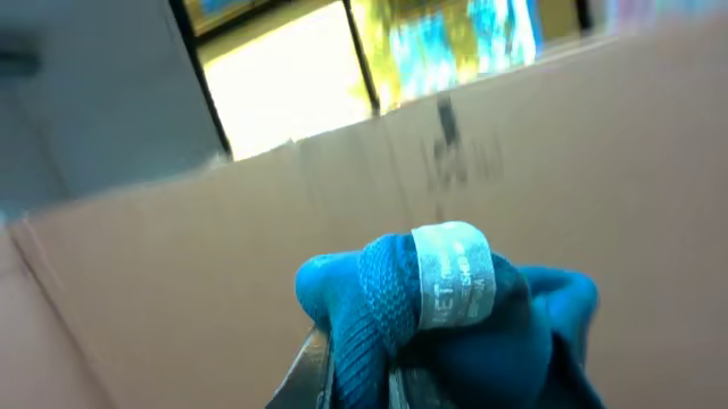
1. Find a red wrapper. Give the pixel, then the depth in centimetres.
I can't see the red wrapper here.
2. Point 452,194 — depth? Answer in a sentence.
I'd estimate 54.9 centimeters.
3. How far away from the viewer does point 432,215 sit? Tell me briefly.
Depth: 56.5 centimeters.
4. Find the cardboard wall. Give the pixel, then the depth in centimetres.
569,170, 49.6 centimeters
